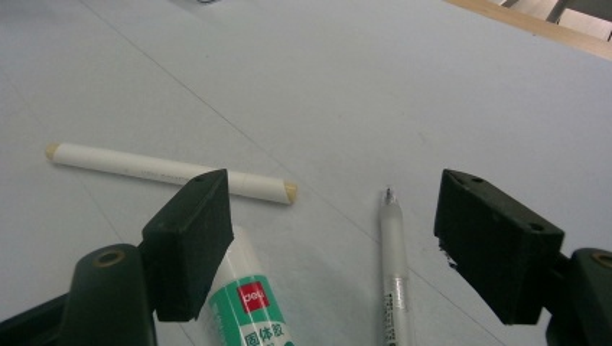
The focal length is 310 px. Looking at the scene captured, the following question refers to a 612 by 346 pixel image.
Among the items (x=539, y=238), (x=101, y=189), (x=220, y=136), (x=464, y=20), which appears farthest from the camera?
(x=464, y=20)

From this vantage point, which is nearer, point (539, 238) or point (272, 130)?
point (539, 238)

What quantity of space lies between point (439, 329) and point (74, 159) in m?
0.210

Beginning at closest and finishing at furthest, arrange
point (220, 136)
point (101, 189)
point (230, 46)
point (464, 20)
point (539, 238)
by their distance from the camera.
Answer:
point (539, 238) < point (101, 189) < point (220, 136) < point (230, 46) < point (464, 20)

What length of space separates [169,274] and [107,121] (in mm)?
187

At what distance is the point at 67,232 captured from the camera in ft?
0.517

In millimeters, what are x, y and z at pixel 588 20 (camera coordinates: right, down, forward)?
(1385, -747, 1526)

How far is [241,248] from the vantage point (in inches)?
5.21

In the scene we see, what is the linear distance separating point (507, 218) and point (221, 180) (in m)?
0.073

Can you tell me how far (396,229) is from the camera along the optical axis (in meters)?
0.159

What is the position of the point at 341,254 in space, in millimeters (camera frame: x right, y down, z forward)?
(18, 41, 157)

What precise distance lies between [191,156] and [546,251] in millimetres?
178

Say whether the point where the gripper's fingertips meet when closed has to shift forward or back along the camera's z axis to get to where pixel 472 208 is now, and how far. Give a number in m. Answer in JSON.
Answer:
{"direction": "back", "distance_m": 0.031}

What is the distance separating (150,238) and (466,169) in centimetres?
18.8

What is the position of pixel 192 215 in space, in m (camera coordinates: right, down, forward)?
(-0.025, 0.010, 0.071)

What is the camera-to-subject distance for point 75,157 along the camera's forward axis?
17.8 centimetres

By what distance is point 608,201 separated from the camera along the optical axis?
185mm

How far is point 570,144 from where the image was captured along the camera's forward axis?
0.701 ft

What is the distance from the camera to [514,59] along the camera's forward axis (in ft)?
0.914

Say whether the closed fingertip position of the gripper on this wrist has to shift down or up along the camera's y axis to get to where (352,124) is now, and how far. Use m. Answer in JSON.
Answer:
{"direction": "up", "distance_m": 0.042}

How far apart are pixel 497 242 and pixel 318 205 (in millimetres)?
108

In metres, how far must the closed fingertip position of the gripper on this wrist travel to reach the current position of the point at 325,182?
0.072

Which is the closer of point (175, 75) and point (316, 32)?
point (175, 75)

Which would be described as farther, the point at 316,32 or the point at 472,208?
the point at 316,32

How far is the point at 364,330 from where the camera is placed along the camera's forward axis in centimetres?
13.5

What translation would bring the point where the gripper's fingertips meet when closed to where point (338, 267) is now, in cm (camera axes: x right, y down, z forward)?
(0.7, 3.8, 4.0)

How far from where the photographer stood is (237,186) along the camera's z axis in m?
0.169
